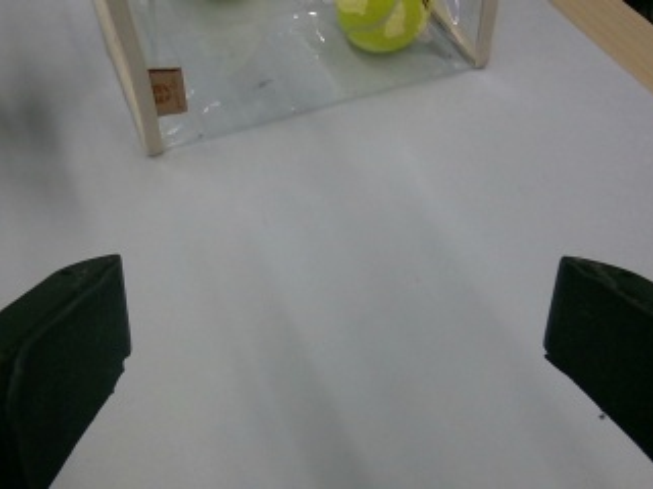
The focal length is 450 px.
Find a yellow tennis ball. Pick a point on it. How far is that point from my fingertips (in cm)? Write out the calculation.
Where the fingertips would meet: at (334, 269), depth: about 11.2 cm
Yellow tennis ball: at (382, 25), depth: about 30.2 cm
Forward = object depth - fingertip depth = 30.2 - 11.2 = 19.0 cm
Right of the fingertips: about 4.8 cm
Down from the fingertips: about -15.6 cm
Total distance = sqrt(forward^2 + right^2 + down^2) = sqrt(19.0^2 + 4.8^2 + (-15.6)^2) = 25.0 cm
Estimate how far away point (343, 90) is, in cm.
30.9
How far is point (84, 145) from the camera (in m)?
0.28
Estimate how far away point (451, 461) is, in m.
0.20
